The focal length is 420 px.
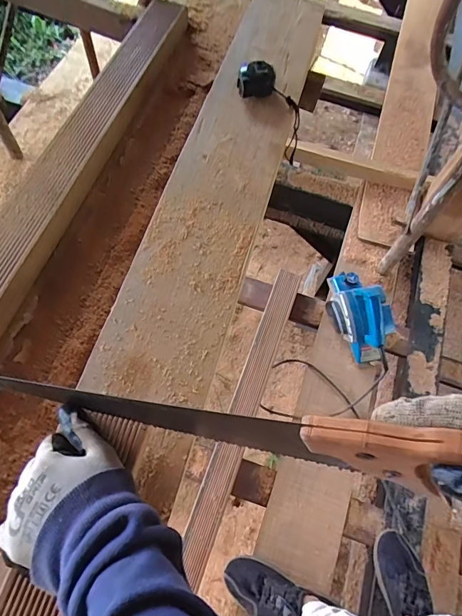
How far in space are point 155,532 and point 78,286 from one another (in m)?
0.37

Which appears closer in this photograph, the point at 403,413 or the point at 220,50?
the point at 403,413

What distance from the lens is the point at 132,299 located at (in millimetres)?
524

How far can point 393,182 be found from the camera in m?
1.40

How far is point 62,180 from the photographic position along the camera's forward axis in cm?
60.0

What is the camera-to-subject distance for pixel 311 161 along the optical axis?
1.41 meters

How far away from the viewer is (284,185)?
1.45m

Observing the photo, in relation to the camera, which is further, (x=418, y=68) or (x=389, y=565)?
(x=418, y=68)

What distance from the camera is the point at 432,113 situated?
5.084 feet

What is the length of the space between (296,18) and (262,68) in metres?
0.23

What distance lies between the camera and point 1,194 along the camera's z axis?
4.413 feet

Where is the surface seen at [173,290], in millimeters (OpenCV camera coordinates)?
(-74, -22, 534)

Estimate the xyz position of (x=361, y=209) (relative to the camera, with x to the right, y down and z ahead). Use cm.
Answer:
(42.6, -32.1, 136.1)

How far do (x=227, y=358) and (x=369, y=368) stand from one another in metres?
1.01

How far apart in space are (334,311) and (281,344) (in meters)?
0.97

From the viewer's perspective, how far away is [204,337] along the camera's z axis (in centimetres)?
51.1

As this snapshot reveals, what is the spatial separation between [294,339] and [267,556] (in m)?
1.27

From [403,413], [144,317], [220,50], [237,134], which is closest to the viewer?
[403,413]

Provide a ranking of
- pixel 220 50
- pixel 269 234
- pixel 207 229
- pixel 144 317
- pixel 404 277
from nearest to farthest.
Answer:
pixel 144 317, pixel 207 229, pixel 220 50, pixel 404 277, pixel 269 234

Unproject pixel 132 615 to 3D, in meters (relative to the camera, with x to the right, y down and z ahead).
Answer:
(-0.058, 0.180, 0.244)

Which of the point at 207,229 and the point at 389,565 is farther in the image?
the point at 389,565

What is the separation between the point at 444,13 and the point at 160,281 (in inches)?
23.07

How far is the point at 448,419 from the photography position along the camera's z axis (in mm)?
271
